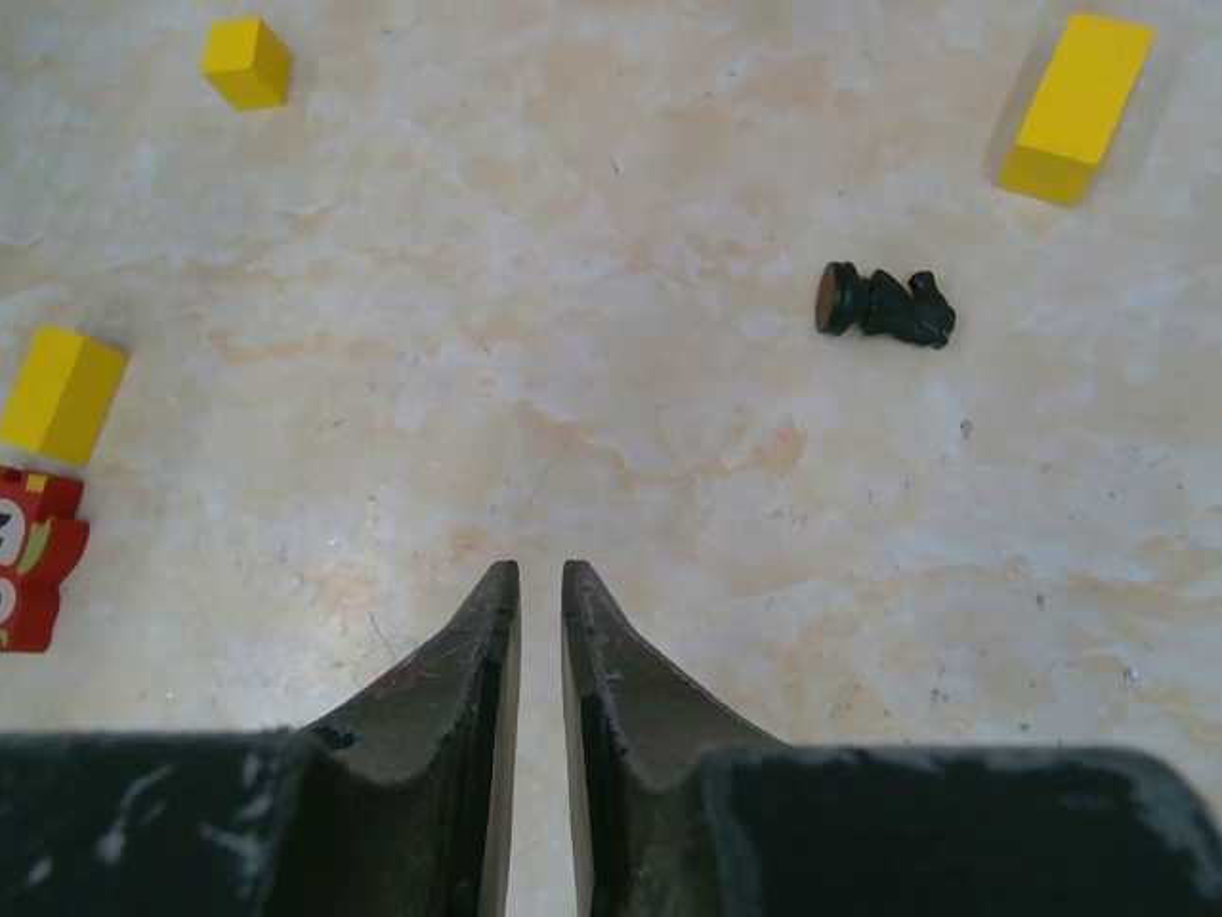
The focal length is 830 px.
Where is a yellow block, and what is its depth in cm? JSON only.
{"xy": [1100, 56], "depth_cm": 25.4}
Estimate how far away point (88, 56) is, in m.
0.40
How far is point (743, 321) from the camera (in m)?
0.29
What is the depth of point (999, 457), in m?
0.26
